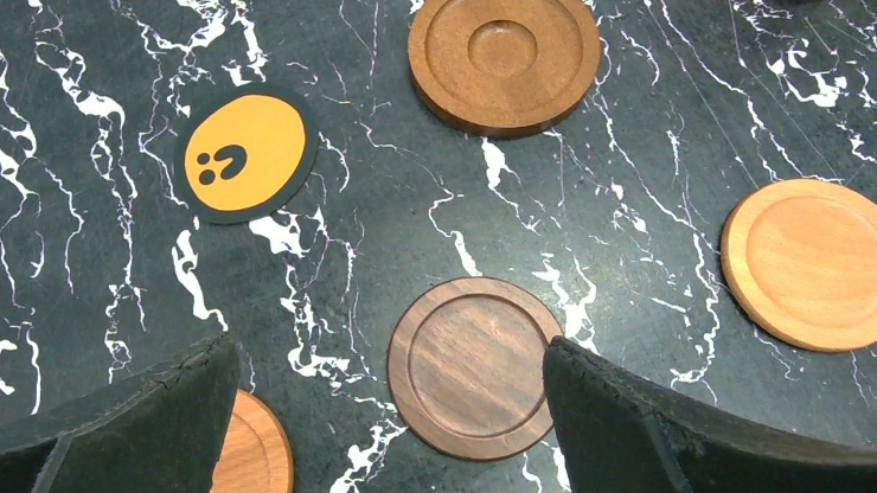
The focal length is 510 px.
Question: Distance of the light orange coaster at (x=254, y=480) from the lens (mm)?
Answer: 240 millimetres from the camera.

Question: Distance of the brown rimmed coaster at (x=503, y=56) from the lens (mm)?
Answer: 296 millimetres from the camera.

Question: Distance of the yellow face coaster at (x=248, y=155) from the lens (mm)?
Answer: 291 millimetres from the camera.

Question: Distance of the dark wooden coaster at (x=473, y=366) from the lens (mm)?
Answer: 250 millimetres from the camera.

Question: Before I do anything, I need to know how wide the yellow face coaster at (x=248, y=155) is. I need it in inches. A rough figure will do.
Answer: Maybe 3 inches.

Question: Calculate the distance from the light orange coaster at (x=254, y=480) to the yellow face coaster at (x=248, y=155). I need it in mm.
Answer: It's about 174 millimetres.

